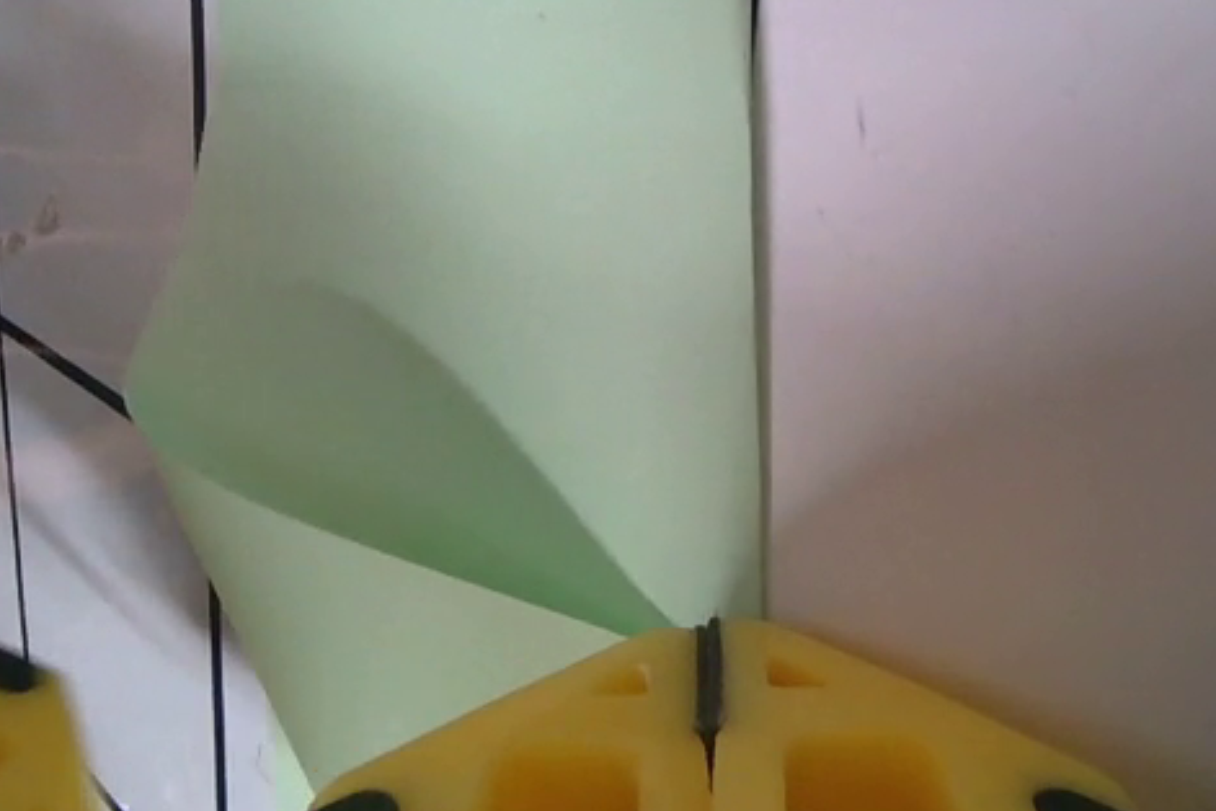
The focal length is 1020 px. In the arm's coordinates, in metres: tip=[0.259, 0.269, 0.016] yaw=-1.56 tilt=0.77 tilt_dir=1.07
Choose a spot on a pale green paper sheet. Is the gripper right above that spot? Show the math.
Pale green paper sheet: at (450, 329)
Spot straight below the gripper: (753, 659)
Error right in the picture ≈ -0.042 m
Error up in the picture ≈ 0.029 m
Picture right, in the arm's axes = (cos(yaw), sin(yaw)) = (cos(-1.56), sin(-1.56)) = (0.011, -1.000)
Picture up, in the arm's axes = (-sin(yaw), cos(yaw)) = (1.000, 0.011)
Move = error right × picture right + error up × picture up = -0.042 × (0.011, -1.000) + 0.029 × (1.000, 0.011) = (0.029, 0.042) m
Goal = tip + move = (0.259, 0.269) + (0.029, 0.042) = (0.288, 0.311) m
Length of the move = √(0.029² + 0.042²) = 0.051 m
Lined up (within 0.02 m)? 0.051 ≥ 0.02, so no
